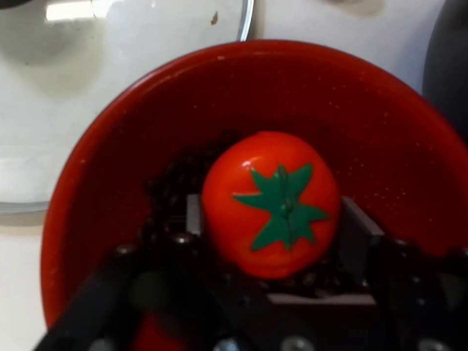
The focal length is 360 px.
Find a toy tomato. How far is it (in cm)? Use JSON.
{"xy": [269, 196], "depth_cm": 13.7}
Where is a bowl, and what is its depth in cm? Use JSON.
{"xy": [294, 87], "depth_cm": 14.1}
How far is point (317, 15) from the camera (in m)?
0.195
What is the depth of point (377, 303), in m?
0.098
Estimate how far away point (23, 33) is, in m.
0.196
